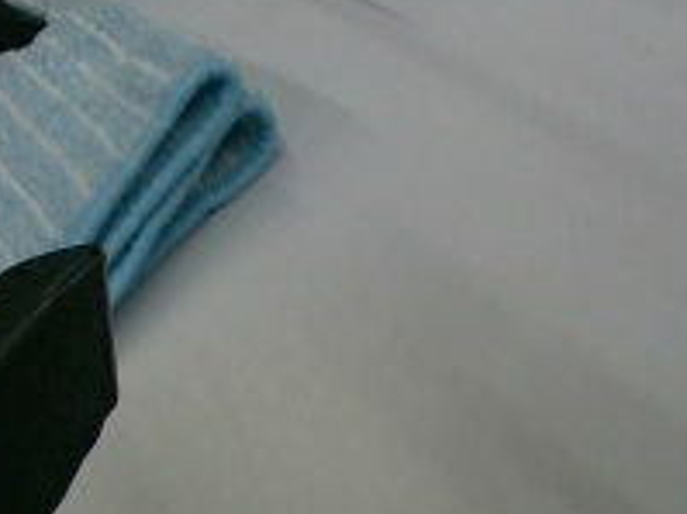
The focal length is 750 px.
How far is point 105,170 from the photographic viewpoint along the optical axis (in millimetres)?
211

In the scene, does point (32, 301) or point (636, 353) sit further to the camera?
point (636, 353)

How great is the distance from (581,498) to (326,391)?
0.063m

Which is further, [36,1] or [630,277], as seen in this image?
[36,1]

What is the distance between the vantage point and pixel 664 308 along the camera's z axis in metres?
0.178

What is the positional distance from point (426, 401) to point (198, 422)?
57mm

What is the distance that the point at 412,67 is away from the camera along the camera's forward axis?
9.59 inches

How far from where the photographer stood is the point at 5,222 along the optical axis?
20.7 cm

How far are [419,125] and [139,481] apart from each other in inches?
5.01

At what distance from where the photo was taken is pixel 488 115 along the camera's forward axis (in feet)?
0.737

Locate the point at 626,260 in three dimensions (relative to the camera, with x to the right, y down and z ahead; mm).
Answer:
(71, 1, 188)

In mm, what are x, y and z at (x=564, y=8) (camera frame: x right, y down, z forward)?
(73, -82, 244)

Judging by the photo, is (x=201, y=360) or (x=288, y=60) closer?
(x=201, y=360)

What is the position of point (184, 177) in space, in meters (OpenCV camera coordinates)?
(-0.044, -0.022, 0.210)

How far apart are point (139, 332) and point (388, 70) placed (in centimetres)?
11.5

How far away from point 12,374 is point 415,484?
11.4cm

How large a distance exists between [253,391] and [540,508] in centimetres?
7.3

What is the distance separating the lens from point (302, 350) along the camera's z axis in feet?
0.634

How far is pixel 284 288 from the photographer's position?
0.205 metres

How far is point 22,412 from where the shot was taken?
74 mm

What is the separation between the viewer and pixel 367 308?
0.196 metres

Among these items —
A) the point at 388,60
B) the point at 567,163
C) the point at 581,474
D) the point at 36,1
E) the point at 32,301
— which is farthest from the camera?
the point at 36,1

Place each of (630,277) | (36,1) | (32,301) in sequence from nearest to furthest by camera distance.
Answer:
1. (32,301)
2. (630,277)
3. (36,1)
